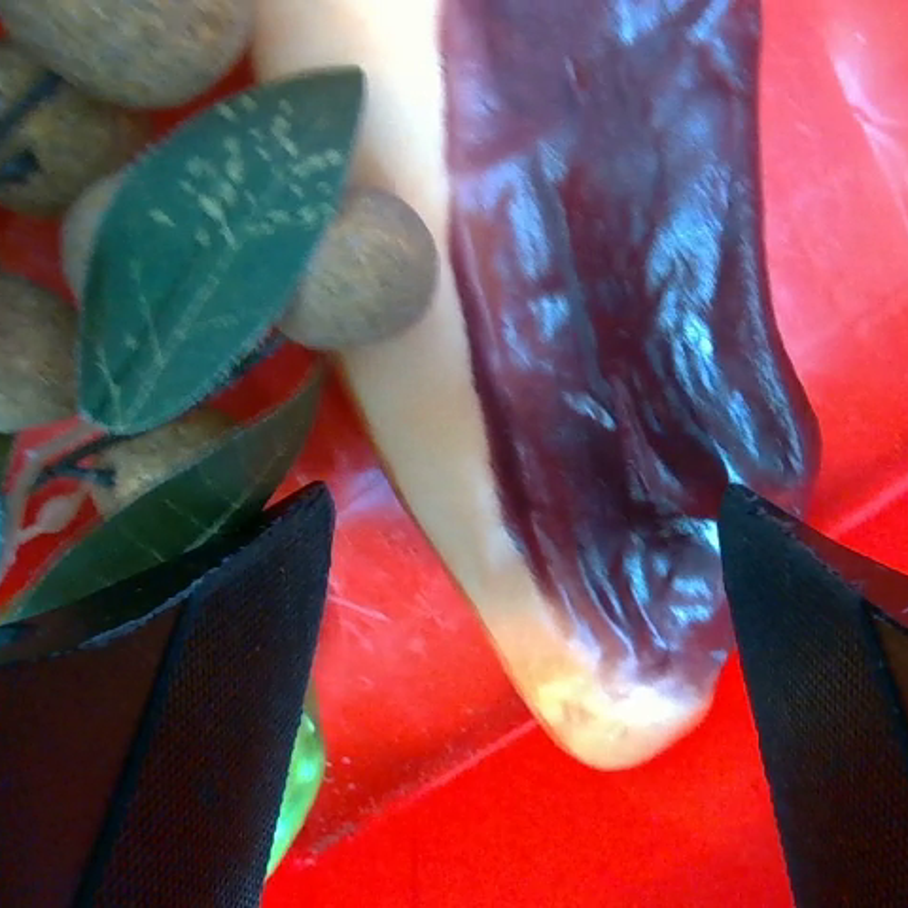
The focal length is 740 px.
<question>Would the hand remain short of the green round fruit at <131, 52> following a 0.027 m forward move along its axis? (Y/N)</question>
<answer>N</answer>
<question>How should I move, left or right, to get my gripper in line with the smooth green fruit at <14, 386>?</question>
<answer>Left</answer>
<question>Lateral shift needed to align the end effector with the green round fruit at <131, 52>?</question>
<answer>Left: 0.05 m</answer>
